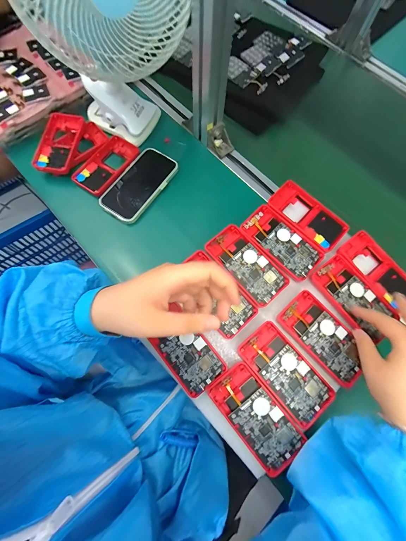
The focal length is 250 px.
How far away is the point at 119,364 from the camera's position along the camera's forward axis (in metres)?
0.436

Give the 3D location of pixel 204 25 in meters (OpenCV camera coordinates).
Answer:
(0.002, -0.315, 0.322)

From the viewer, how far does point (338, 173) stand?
0.618 meters

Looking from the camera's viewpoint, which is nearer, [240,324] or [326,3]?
[240,324]

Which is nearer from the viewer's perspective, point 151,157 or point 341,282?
point 341,282

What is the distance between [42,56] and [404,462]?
33.63 inches

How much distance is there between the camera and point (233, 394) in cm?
31.4

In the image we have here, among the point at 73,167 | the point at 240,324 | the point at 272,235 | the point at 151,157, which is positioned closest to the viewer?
the point at 240,324

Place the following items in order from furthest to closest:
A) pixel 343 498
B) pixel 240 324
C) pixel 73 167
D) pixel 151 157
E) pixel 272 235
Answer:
pixel 151 157 → pixel 73 167 → pixel 272 235 → pixel 240 324 → pixel 343 498

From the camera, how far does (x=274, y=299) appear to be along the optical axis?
35.1 cm

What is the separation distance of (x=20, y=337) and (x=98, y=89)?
484 mm

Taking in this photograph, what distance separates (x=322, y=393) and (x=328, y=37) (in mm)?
829

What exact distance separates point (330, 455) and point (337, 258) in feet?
0.813

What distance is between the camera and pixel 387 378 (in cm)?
25.5

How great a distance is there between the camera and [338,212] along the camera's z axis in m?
0.660

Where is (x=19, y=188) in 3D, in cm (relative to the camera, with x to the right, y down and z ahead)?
(-93.9, -41.9, 128.2)

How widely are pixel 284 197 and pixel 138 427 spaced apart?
0.428 m

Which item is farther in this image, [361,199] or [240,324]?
[361,199]

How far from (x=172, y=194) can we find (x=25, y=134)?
0.303 meters

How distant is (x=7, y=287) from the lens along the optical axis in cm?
26.6

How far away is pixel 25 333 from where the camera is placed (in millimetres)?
237

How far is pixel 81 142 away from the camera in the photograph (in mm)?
468

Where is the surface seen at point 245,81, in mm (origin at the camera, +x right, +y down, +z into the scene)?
(89, -395, 522)
